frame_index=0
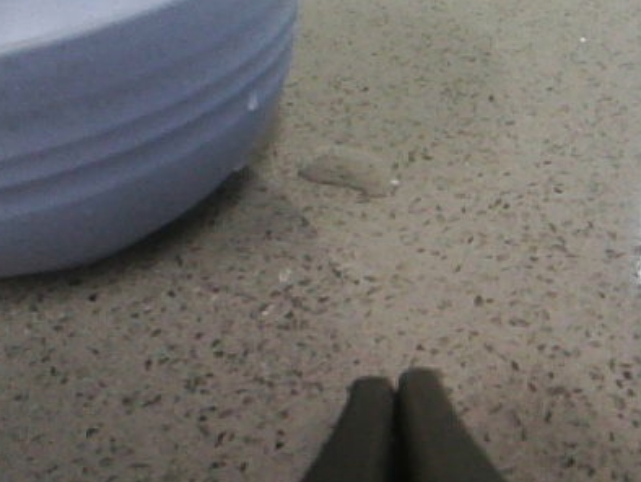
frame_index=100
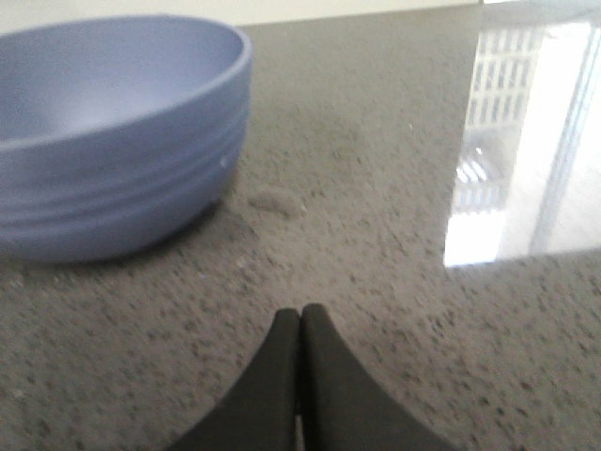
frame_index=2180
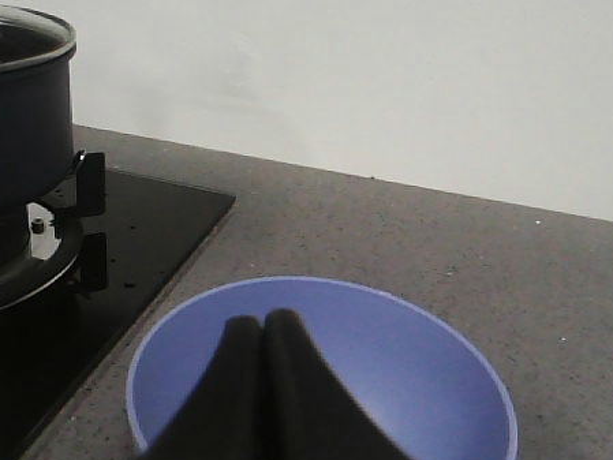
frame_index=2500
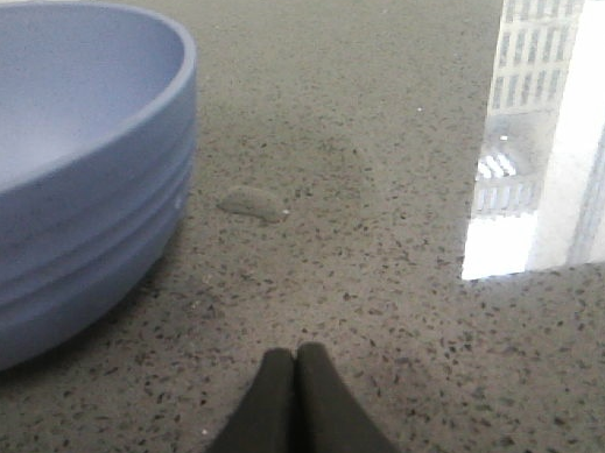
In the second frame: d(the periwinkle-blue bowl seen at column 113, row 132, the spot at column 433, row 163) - 17 centimetres
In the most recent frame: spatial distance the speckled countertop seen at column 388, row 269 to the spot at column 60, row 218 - 11 centimetres
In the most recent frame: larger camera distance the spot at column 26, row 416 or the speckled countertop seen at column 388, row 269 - The speckled countertop seen at column 388, row 269
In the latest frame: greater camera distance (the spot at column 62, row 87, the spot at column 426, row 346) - The spot at column 62, row 87
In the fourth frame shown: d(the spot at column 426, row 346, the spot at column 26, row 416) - 11 centimetres
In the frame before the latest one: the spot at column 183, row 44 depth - 63 centimetres
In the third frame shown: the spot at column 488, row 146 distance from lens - 60 centimetres
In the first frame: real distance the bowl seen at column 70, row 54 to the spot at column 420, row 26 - 19 centimetres
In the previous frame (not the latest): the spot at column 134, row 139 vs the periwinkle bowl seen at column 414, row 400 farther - The spot at column 134, row 139
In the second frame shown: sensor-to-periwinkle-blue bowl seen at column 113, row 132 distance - 14 centimetres
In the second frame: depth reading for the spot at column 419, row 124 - 29 centimetres
